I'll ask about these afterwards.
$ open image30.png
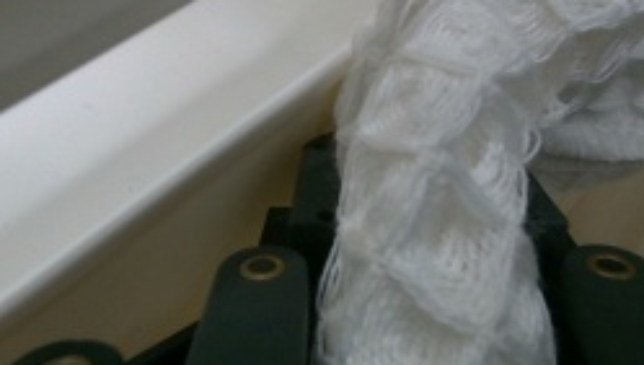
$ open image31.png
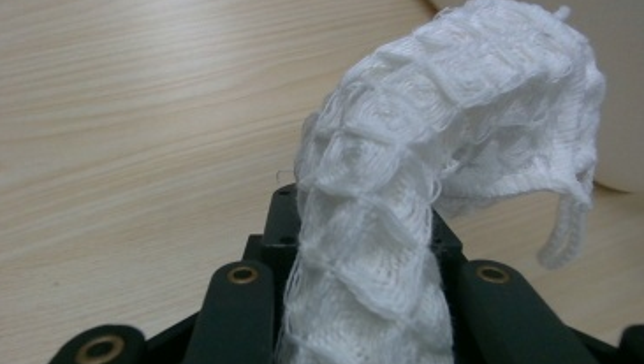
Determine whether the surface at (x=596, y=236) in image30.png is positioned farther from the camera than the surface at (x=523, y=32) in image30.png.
yes
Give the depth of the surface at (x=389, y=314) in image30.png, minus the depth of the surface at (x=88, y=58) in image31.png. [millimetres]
-150
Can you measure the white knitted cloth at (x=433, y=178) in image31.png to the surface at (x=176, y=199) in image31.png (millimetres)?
129
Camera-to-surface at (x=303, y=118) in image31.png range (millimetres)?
206
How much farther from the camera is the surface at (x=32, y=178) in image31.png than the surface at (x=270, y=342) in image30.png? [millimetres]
108
